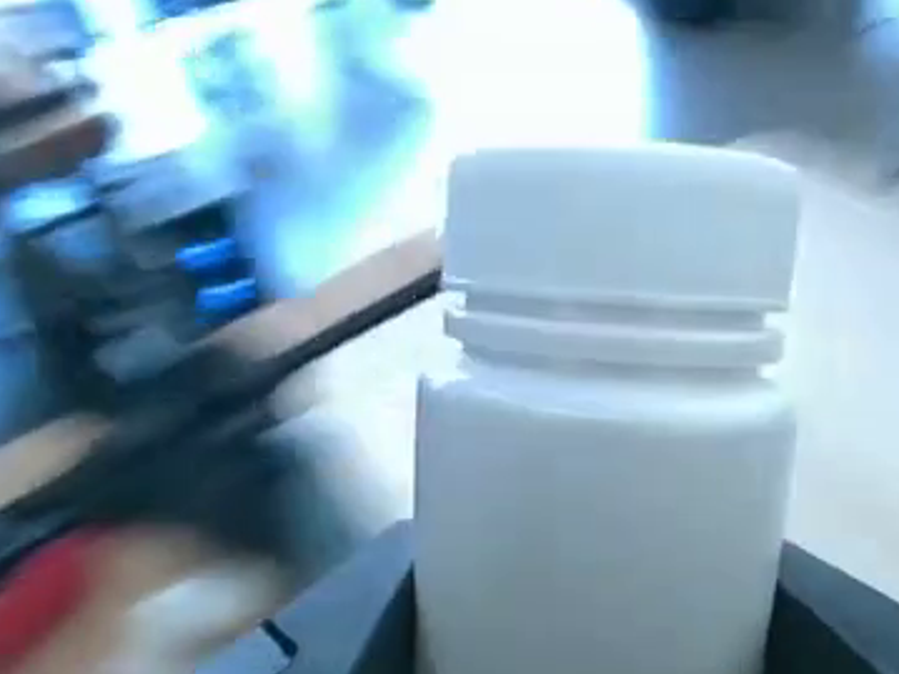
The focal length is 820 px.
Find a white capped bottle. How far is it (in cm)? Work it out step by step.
Location: (607, 580)
Opposite edges: (417, 508), (785, 516)
Apparent size = √((785 − 417)² + (516 − 508)²) = 368 px
Real size ≈ 3.7 cm
Depth = focal length × real size / apparent size = 820 × 3.7 / 368 = 8.2 cm
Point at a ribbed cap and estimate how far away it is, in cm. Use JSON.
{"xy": [622, 229], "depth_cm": 7.2}
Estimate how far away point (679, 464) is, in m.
0.073
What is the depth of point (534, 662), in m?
0.078
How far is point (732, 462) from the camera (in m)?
0.075
